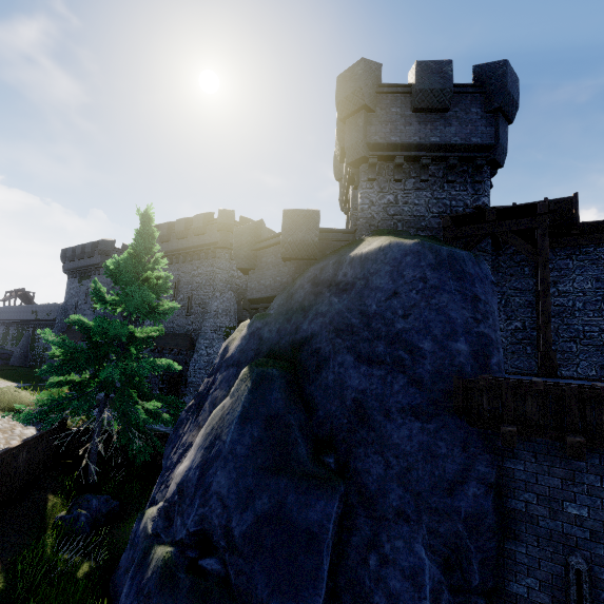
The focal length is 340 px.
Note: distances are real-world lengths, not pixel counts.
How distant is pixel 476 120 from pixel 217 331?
71.8 feet

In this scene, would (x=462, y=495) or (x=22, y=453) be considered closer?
(x=462, y=495)

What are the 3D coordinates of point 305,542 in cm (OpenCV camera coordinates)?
(6, 457, 638)

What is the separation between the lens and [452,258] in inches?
364

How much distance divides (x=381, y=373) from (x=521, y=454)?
121 inches

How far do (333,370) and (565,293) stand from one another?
965cm

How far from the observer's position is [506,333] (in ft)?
42.9

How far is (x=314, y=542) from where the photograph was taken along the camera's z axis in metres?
6.38

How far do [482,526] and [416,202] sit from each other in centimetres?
1050

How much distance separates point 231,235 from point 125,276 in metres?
16.9

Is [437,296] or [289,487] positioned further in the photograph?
[437,296]

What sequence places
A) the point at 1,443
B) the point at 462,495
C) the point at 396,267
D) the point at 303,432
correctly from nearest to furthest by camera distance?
the point at 462,495
the point at 303,432
the point at 396,267
the point at 1,443

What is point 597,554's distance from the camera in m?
5.87

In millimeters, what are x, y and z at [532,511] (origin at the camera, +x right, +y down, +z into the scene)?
(4399, 3996, 6429)

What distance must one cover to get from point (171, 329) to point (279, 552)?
27506mm

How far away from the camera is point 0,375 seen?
40.7 meters

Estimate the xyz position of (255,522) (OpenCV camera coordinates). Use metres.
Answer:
(-0.91, 4.32, 6.57)

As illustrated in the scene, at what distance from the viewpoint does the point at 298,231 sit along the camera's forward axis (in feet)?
40.5

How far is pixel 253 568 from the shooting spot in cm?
615

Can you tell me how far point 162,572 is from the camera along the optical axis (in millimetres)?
6497

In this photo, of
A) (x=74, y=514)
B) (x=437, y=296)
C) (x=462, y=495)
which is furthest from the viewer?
(x=74, y=514)

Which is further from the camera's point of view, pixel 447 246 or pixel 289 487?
pixel 447 246

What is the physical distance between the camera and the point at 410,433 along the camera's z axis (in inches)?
285
